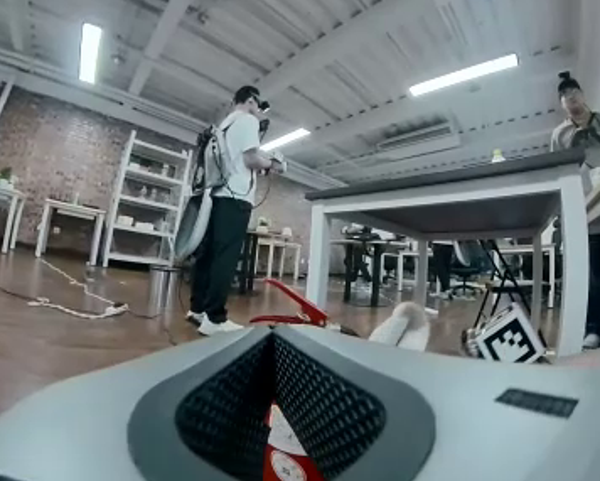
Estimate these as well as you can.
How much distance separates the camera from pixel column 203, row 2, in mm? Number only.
1823
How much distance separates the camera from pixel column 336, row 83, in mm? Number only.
3270
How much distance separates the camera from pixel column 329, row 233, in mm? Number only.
854
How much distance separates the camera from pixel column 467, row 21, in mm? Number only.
1890
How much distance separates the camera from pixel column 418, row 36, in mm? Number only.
2227
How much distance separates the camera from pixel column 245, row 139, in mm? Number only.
1464
